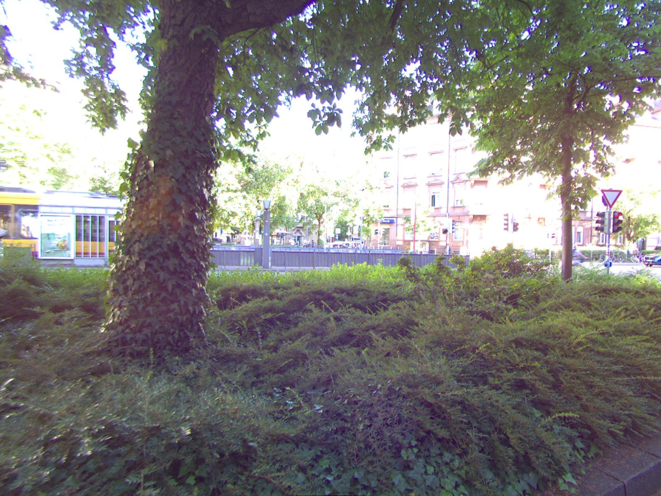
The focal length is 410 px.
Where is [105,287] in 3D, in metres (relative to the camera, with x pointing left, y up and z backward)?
(1.83, -0.31, -3.32)

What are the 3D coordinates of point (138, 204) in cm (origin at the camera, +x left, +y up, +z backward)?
(158, 34, -337)

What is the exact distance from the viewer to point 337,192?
36.4 metres

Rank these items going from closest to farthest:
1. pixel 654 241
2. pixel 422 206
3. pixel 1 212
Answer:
1. pixel 1 212
2. pixel 422 206
3. pixel 654 241

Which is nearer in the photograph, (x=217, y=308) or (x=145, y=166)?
(x=145, y=166)

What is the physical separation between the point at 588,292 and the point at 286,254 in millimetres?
14652

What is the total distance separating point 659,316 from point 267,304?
480 centimetres

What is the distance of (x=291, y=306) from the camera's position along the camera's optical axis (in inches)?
198

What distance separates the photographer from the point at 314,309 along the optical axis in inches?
188

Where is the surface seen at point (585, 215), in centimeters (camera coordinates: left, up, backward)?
(-2963, 357, -4704)

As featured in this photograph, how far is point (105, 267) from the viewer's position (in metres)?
3.33

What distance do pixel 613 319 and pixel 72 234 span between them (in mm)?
19627

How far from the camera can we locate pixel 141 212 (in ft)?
11.1

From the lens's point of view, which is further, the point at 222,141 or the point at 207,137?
the point at 222,141

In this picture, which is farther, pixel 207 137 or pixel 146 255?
pixel 207 137

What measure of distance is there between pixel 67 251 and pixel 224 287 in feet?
50.3

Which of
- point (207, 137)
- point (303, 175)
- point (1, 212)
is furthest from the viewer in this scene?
point (303, 175)

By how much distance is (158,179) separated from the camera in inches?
132

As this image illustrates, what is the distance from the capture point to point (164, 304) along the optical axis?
11.1 feet

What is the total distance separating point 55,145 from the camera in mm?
34811

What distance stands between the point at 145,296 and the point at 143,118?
1.41 metres

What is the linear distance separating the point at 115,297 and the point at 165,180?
100cm

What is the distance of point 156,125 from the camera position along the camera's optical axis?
339cm
